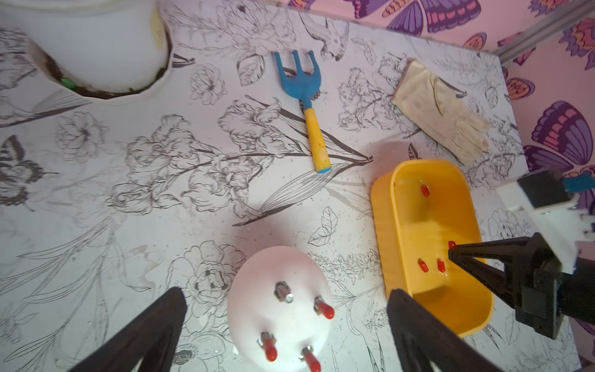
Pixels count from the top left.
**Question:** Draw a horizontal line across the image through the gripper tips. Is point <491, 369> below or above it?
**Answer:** Point <491, 369> appears below the gripper tips in the image.

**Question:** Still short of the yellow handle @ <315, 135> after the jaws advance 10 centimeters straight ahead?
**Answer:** yes

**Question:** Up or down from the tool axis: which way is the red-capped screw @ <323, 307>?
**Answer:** Shift down.

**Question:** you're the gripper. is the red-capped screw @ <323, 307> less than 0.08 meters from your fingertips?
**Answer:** no

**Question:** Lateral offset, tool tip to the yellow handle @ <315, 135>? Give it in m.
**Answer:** Estimate: 0.04 meters to the right.

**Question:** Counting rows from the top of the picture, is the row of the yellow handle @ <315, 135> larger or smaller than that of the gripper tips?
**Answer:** The row number is smaller for the yellow handle @ <315, 135>.

